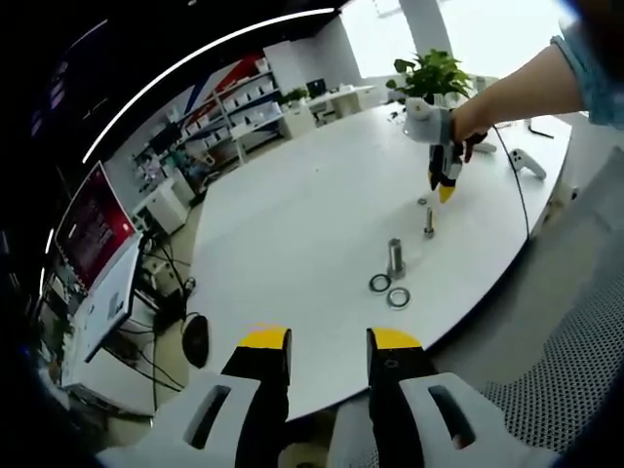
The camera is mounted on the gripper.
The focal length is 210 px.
From the camera's viewpoint, the farther of pixel (222, 360) and pixel (160, 167) is pixel (160, 167).
